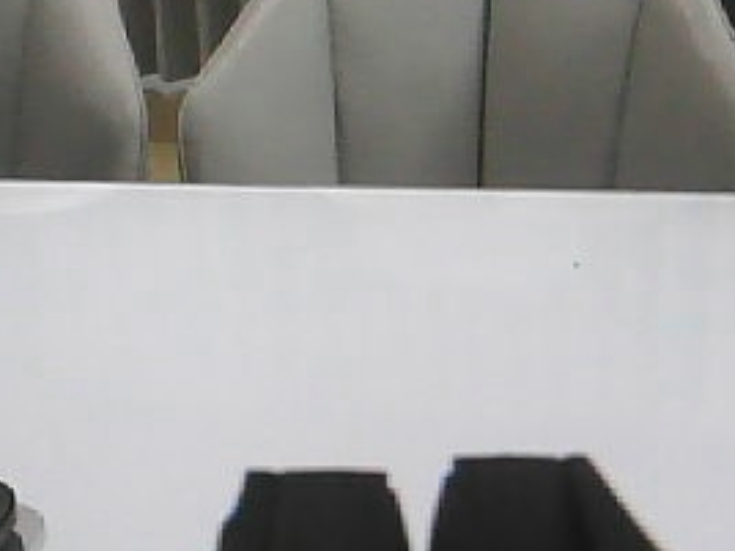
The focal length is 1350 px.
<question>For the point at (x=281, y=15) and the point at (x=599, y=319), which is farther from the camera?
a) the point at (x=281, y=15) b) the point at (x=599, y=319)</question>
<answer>a</answer>
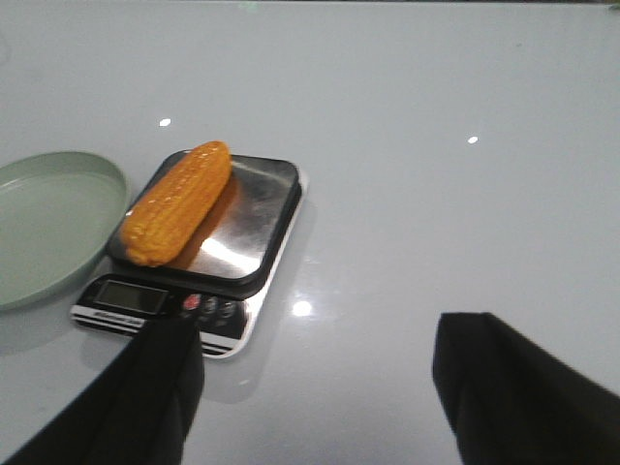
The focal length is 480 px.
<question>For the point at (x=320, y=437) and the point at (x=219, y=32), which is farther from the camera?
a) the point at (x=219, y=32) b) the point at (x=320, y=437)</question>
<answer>a</answer>
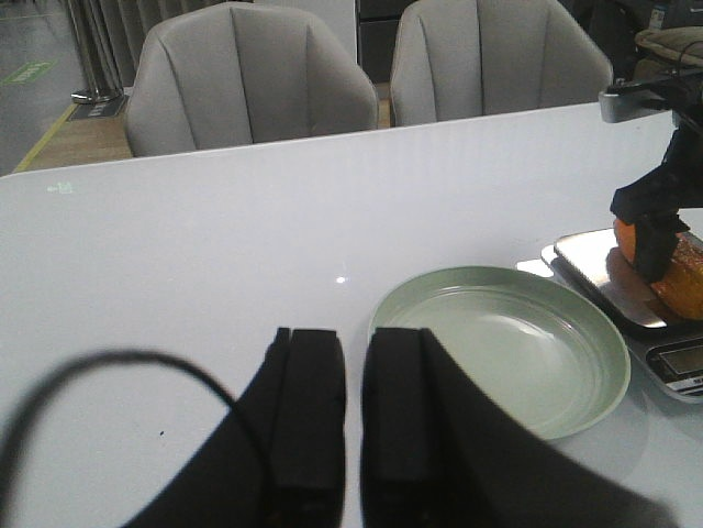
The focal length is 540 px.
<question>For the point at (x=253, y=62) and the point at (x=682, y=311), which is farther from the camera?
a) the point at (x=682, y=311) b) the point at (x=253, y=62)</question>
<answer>b</answer>
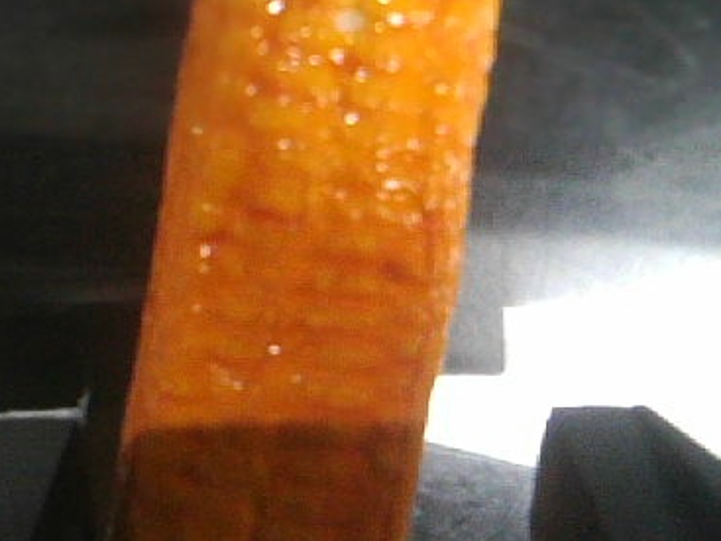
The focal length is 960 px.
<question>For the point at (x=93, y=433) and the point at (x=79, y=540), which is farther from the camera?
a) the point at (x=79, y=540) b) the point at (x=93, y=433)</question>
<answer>b</answer>
